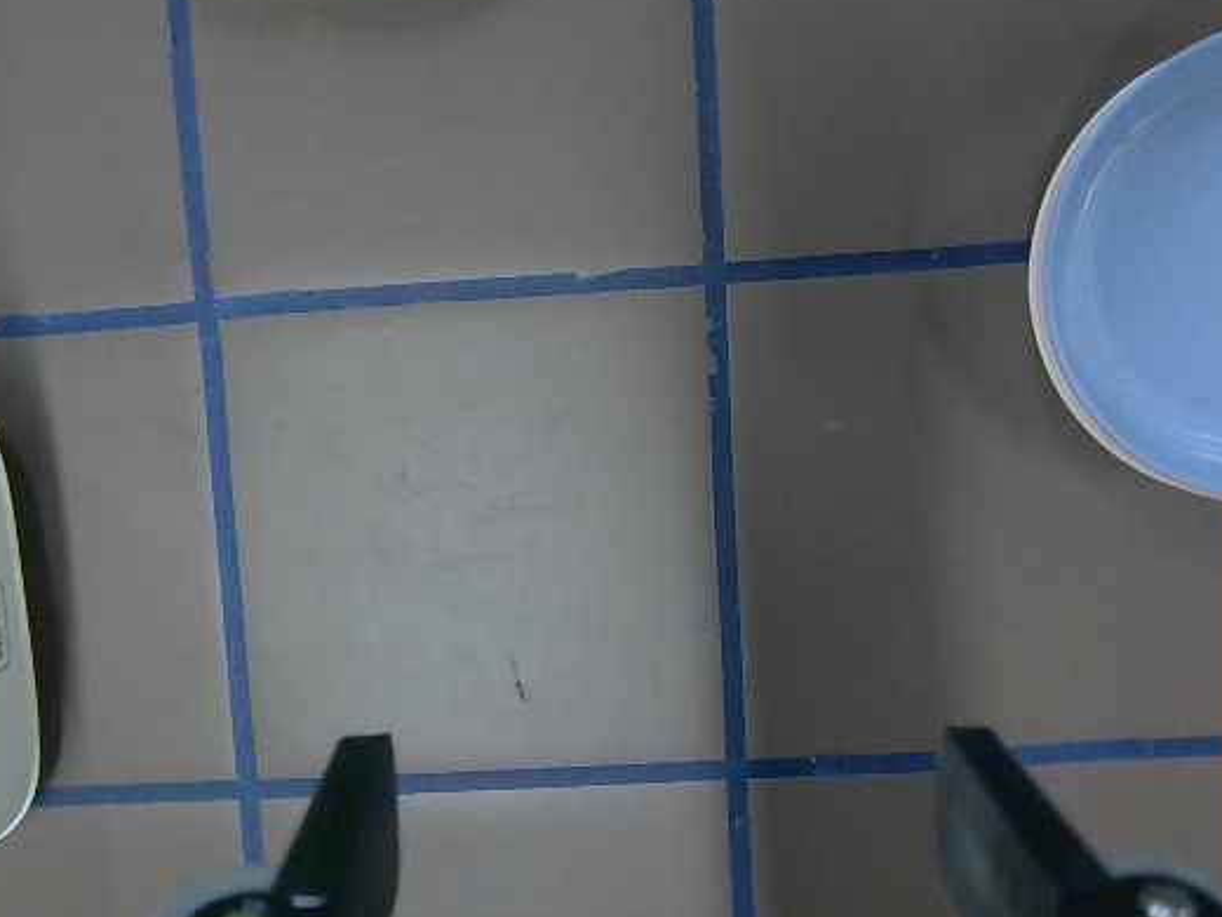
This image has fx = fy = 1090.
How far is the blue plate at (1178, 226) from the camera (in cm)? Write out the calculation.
Actual size ≈ 18.3 cm
Opposite edges: (1176, 57), (1176, 483)
Apparent size = 483 - 57 = 426 px
Distance from the camera = focal length * actual size / apparent size = 1090 * 18.3 / 426 = 46.8 cm
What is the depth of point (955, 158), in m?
0.49
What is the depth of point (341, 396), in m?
0.52
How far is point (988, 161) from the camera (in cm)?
49.4
